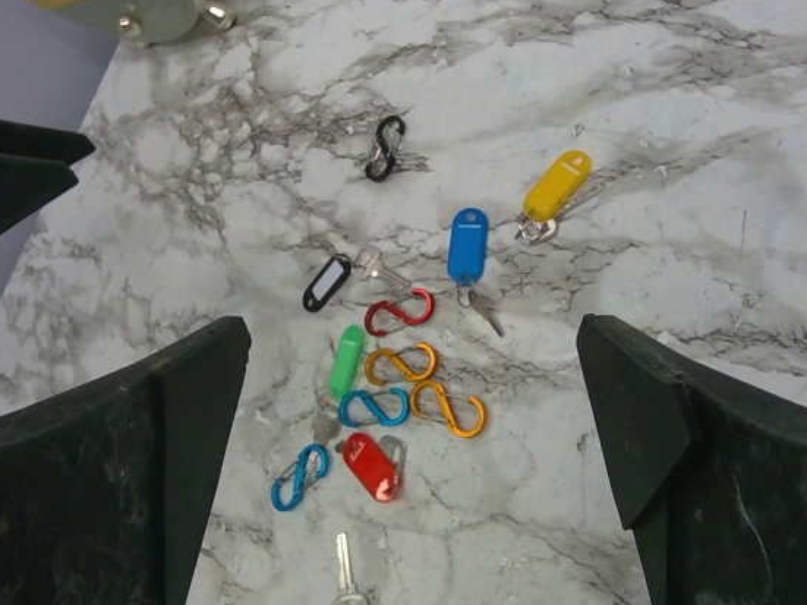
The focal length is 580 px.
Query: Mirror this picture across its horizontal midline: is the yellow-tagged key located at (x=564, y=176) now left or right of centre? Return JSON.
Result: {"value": "right"}
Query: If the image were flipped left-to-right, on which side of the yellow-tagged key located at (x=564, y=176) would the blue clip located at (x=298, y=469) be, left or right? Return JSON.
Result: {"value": "right"}
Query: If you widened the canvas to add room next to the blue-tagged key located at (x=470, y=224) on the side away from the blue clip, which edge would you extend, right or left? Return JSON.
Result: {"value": "right"}
